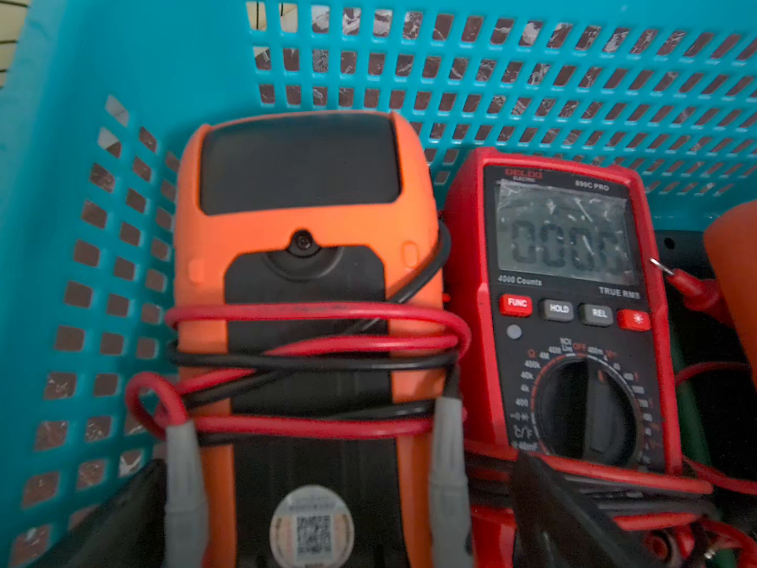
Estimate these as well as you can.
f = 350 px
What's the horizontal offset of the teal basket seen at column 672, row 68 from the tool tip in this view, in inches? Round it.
Right 5 in.

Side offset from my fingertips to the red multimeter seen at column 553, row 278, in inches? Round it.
Right 3 in.

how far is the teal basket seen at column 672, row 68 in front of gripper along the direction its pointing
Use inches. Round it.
4 in.

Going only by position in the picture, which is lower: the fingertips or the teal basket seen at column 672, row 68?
The fingertips.

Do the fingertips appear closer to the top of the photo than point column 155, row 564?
Yes.

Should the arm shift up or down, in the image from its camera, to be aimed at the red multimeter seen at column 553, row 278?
Up.

